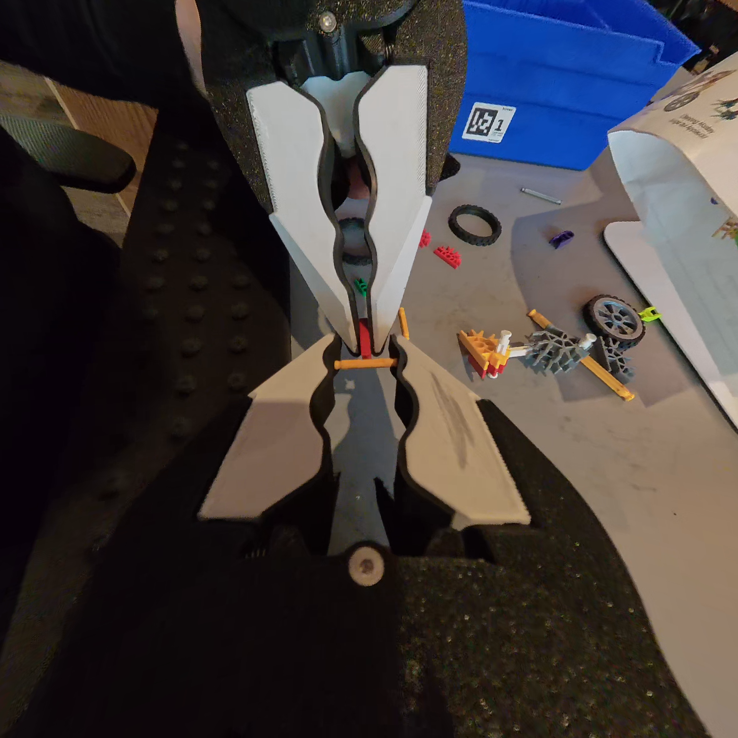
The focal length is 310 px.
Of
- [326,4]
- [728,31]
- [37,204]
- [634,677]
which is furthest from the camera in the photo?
[728,31]

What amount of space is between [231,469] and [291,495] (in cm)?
1.7

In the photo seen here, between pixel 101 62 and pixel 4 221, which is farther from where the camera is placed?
pixel 101 62

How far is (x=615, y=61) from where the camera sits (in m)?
0.247

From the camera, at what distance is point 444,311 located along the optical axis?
22.3 centimetres

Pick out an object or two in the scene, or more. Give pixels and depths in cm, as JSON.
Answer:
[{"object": "grey table", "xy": [588, 454], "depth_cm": 18.9}, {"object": "short orange rod", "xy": [365, 364], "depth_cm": 12.8}, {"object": "wheel", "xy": [615, 317], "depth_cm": 24.0}, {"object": "black tyre", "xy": [474, 225], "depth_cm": 27.1}, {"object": "blue bin", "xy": [559, 80], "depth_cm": 25.9}]

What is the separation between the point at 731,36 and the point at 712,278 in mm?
2460

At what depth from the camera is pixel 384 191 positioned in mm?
115

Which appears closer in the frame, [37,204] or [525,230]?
[37,204]

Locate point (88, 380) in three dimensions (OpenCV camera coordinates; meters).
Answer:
(-0.133, 0.005, 0.147)

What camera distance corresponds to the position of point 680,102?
162mm

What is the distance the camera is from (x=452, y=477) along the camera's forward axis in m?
0.071

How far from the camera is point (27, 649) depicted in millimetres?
105

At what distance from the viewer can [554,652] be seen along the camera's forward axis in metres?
0.043

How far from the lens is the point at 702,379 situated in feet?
0.747

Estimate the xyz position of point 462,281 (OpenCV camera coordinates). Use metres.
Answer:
(0.072, -0.068, 0.239)

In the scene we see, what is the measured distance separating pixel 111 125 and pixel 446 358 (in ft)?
2.441

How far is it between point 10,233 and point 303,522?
0.200m
